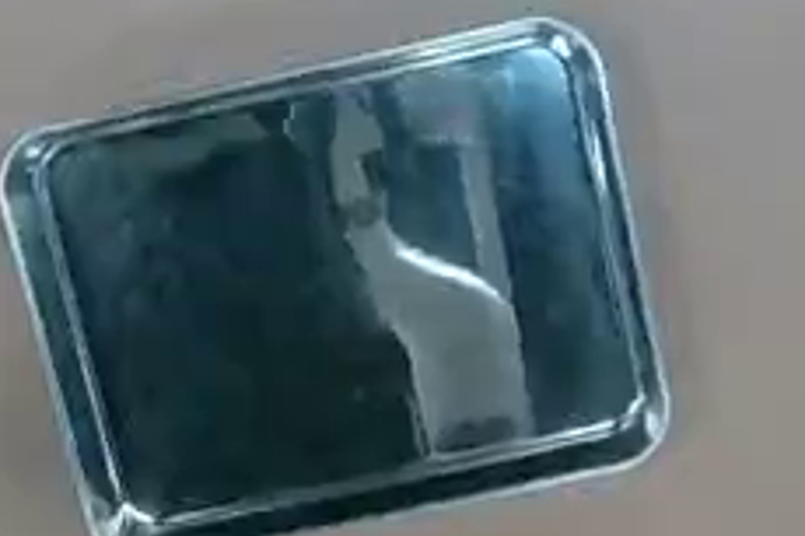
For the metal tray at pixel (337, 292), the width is 0.264 m.
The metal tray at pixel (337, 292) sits 0.599 m from the camera.
